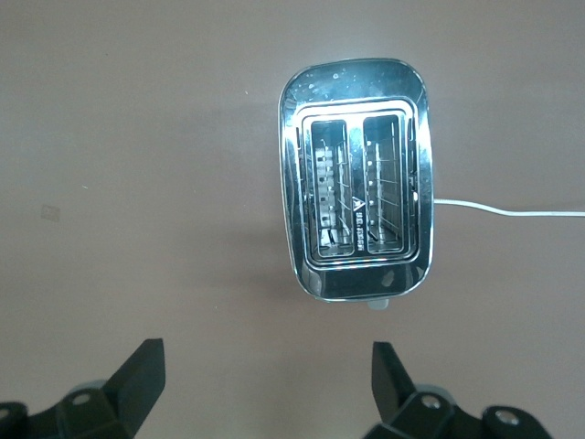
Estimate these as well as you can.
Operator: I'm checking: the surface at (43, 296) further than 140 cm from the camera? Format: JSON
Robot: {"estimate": false}
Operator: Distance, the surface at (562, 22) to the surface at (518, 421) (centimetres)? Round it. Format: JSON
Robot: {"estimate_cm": 61}
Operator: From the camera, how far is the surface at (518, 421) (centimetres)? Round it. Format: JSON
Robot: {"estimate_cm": 9}
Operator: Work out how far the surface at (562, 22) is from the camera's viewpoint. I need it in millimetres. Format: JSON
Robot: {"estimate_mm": 497}
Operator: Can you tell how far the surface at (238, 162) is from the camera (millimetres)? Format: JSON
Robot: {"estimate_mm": 540}
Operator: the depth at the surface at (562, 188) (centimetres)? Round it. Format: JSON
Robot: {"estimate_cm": 53}
